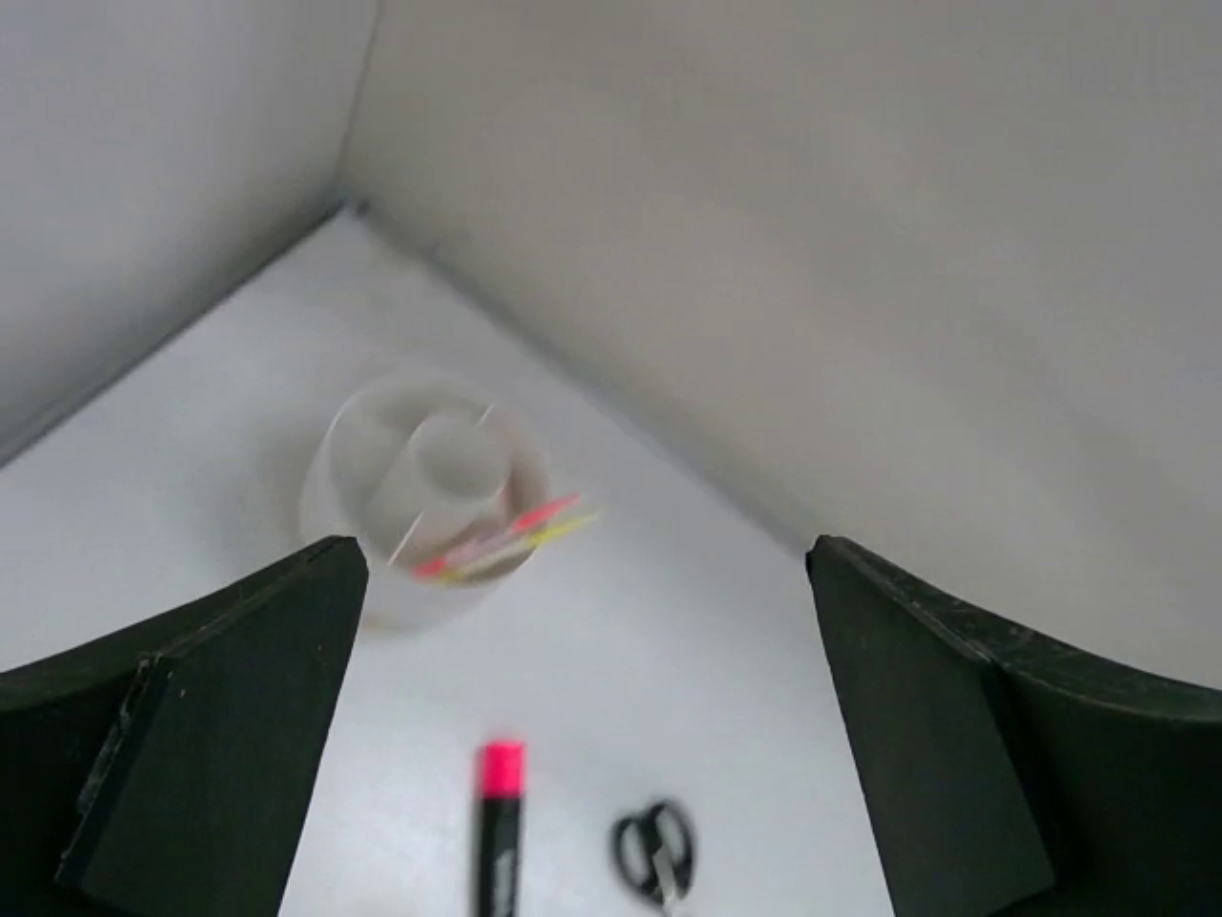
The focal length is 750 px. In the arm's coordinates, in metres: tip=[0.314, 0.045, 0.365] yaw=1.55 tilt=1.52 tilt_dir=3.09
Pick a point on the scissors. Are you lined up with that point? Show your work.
Scissors: at (652, 839)
Going straight down, the gripper lands at: (248, 829)
Offset right in the image ≈ 0.261 m
Offset up in the image ≈ 0.017 m
Image right, in the arm's axes = (cos(yaw), sin(yaw)) = (cos(1.55), sin(1.55)) = (0.021, 1.000)
Image up, in the arm's axes = (-sin(yaw), cos(yaw)) = (-1.000, 0.021)
Move = offset right * image right + offset up * image up = 0.261 * (0.021, 1.000) + 0.017 * (-1.000, 0.021) = (-0.012, 0.261) m
Target = tip + move = (0.314, 0.045) + (-0.012, 0.261) = (0.302, 0.306) m
Length of the move = sqrt((-0.012)^2 + 0.261^2) = 0.261 m
Lined up (within 0.02 m)? 0.261 >= 0.02, so no
